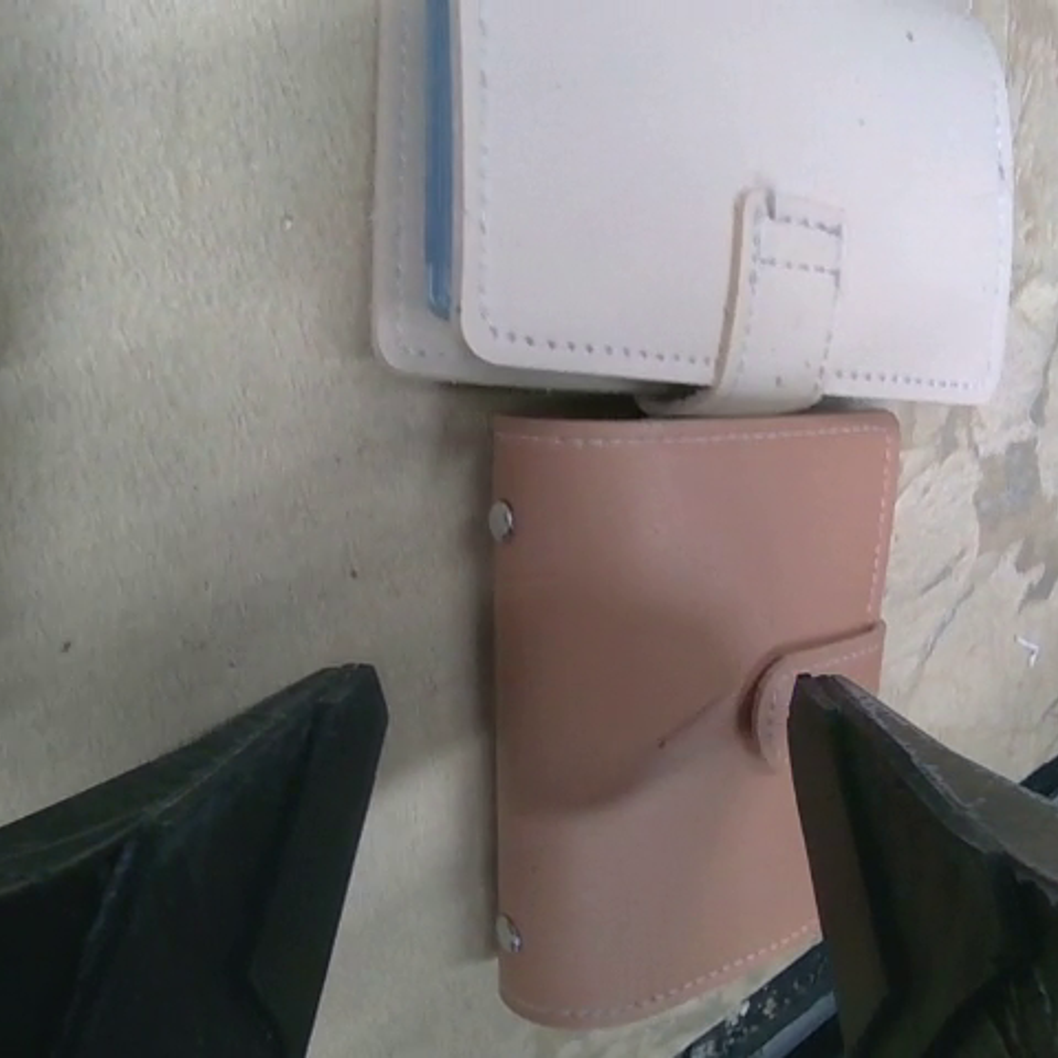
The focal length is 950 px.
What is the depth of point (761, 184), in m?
0.14
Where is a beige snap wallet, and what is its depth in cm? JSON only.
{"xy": [697, 181], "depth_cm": 13.0}
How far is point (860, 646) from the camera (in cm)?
17.8
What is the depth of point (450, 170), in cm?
11.4
